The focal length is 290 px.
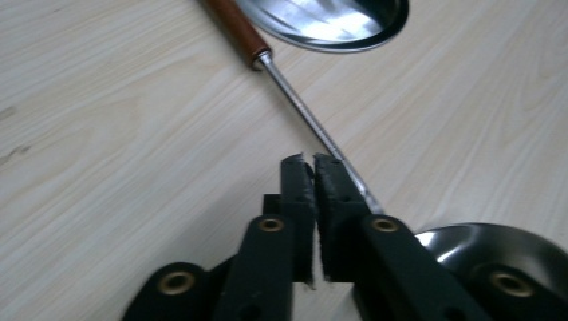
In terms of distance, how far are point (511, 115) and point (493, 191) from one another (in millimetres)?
66

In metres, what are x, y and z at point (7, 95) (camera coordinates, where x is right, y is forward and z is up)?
(-0.155, 0.162, 0.037)

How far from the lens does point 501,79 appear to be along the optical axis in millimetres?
216

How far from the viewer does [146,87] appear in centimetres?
17.5

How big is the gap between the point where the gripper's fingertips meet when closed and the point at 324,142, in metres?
0.06

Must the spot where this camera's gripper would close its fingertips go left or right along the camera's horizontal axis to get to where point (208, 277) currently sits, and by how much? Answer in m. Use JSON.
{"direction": "left", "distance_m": 0.025}

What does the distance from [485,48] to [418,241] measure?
235mm

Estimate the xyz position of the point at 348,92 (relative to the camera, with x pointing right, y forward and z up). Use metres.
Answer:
(0.043, 0.193, 0.045)

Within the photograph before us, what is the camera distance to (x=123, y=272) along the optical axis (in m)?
0.13

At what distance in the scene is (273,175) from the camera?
0.16 m

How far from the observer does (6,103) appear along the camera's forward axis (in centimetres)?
16.0

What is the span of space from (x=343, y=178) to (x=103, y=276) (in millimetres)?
118

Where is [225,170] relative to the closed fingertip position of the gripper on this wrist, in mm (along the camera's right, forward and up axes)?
(-41, 45, 2)

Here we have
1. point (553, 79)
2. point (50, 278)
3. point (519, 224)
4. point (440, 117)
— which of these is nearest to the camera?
point (50, 278)

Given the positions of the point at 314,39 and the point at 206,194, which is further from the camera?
the point at 314,39

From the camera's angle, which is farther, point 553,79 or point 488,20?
point 488,20

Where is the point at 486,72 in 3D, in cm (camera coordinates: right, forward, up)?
(15.3, 21.8, 6.6)

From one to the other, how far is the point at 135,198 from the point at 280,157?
7.9 cm

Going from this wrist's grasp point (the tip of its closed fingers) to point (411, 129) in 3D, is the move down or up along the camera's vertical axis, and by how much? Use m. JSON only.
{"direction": "up", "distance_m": 0.028}

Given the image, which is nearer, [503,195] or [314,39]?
[503,195]

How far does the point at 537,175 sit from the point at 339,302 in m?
0.15

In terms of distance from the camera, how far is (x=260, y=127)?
0.17 metres

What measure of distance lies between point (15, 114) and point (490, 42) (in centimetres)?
33.1

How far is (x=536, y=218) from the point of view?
171 mm

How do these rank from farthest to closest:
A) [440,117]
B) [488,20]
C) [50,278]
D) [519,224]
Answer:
[488,20]
[440,117]
[519,224]
[50,278]

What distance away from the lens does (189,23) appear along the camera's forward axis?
20.2 centimetres

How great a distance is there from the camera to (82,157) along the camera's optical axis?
152 mm
